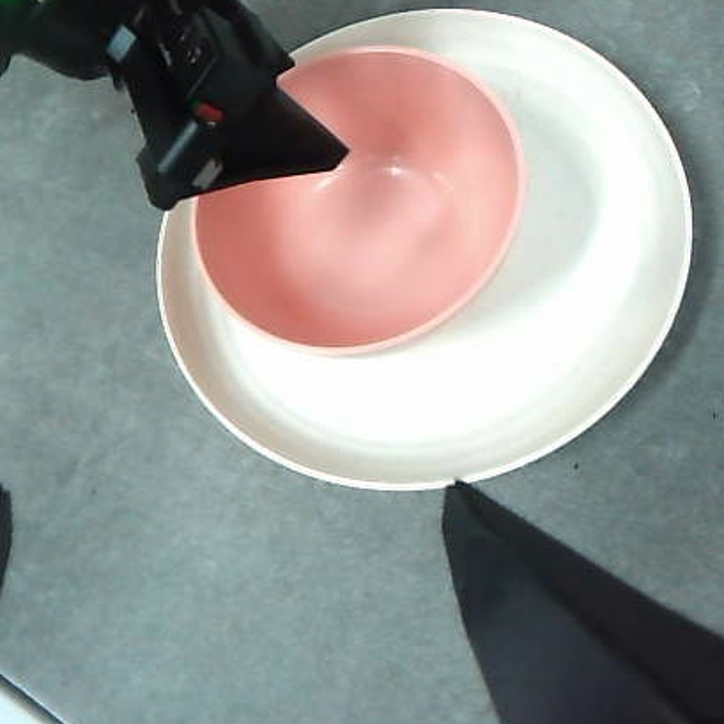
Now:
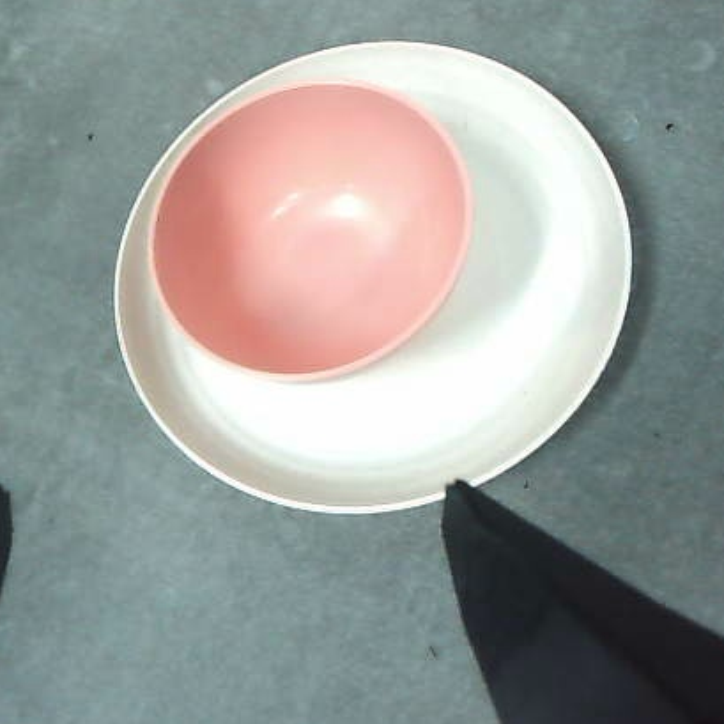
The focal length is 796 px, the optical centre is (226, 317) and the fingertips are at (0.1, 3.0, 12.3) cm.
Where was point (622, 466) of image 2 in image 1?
[677, 447]
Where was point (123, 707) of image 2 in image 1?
[163, 677]
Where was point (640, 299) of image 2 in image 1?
[699, 274]
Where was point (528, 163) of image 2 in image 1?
[585, 135]
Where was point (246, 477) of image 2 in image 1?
[288, 452]
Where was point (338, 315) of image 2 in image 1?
[382, 288]
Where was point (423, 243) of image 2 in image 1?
[474, 217]
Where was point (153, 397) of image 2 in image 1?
[194, 371]
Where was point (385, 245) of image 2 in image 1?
[434, 217]
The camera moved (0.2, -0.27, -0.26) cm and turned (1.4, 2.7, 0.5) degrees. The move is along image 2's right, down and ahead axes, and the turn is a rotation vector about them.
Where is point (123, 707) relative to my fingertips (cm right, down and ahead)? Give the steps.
Match in image 1: (163, 677)
Lens distortion: small
Corrected for the turn = (163, 677) rotated by (-1.4, -2.7, -0.5) degrees = (127, 703)
Shift in x = 127 − 123 = 4 px, too small to triangulate
Depth ≈ 30.6 cm
Right of the camera = (x − centre x) × depth / focal length = (123 − 226) × 30.6 / 796 = -4.0 cm
Down from the camera = (y − centre y) × depth / focal length = (707 − 317) × 30.6 / 796 = 15.0 cm
Offset = (right, down, depth) − fingertips = (-4.0, 15.0, 30.6) − (0.1, 3.0, 12.3) = (-4.1, 12.0, 18.3) cm
Would the fingertips close on that exact spot? no
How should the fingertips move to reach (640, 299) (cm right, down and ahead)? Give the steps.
Match in image 1: (699, 274)
Lens distortion: small, but the point shifts too little to triangulate reliably
Depth ≈ 30.3 cm
Right of the camera ≈ 15.6 cm
Down from the camera ≈ -0.7 cm
Offset = (right, down, depth) − fingertips = (15.6, -0.7, 30.3) − (0.1, 3.0, 12.3) = (15.5, -3.7, 18.0) cm
Would the fingertips close on that exact spot? no
